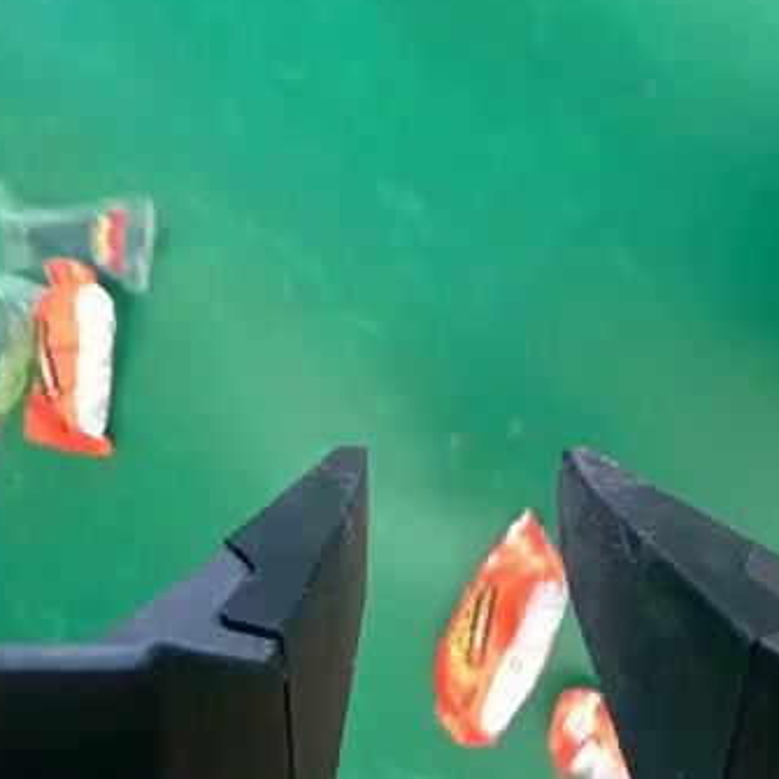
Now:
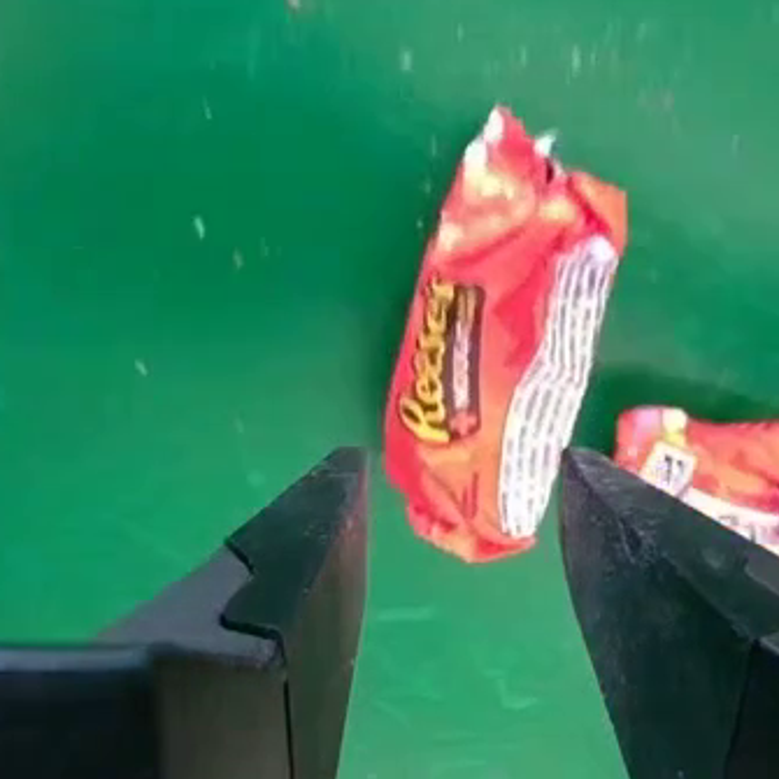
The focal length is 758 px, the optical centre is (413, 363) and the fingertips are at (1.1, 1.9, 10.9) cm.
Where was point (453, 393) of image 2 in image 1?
[474, 638]
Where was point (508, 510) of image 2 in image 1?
[488, 715]
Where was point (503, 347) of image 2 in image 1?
[502, 623]
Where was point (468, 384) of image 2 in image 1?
[483, 637]
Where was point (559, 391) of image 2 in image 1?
[528, 657]
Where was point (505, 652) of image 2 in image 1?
out of view
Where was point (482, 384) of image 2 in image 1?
[489, 640]
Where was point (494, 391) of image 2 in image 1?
[494, 645]
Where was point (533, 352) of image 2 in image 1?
[516, 630]
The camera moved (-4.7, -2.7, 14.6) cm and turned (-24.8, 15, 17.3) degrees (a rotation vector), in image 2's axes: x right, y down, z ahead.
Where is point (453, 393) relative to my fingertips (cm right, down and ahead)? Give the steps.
Match in image 1: (474, 638)
Lens distortion: small
Without the rotation = (474, 638) rotated by (24.8, -15, -17.3) degrees = (303, 303)
Parallax in x = 303 - 453 = -150 px
Pixels from centre = 303 - 413 = -110 px
Depth = (focal length · move right - pixels from centre · move ahead) / parallax = (758 · (-4.7) - (-110) · 14.6) / (-150) = (-3562.6 - (-1606)) / (-150) = -1956.6 / (-150) = 13.0 cm
Right of the camera = (x - centre x) · depth / focal length = (453 - 413) · 13.0 / 758 = 0.7 cm
Down from the camera = (y - centre y) · depth / focal length = (393 - 363) · 13.0 / 758 = 0.5 cm
Offset = (right, down, depth) - fingertips = (0.7, 0.5, 13.0) - (1.1, 1.9, 10.9) = (-0.4, -1.4, 2.1) cm
Between the fingers? no
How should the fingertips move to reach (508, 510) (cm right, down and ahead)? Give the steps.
Match in image 1: (488, 715)
Lens distortion: small
Without the rotation = (488, 715) rotated by (24.8, -15, -17.3) degrees = (336, 362)
Parallax in x = 336 - 508 = -172 px
Pixels from centre = 336 - 413 = -77 px
Depth = (focal length · move right - pixels from centre · move ahead) / parallax = (758 · (-4.7) - (-77) · 14.6) / (-172) = (-3562.6 - (-1124.2)) / (-172) = -2438.4 / (-172) = 14.2 cm
Right of the camera = (x - centre x) · depth / focal length = (508 - 413) · 14.2 / 758 = 1.8 cm
Down from the camera = (y - centre y) · depth / focal length = (510 - 363) · 14.2 / 758 = 2.8 cm
Offset = (right, down, depth) - fingertips = (1.8, 2.8, 14.2) - (1.1, 1.9, 10.9) = (0.7, 0.9, 3.3) cm
Between the fingers? no
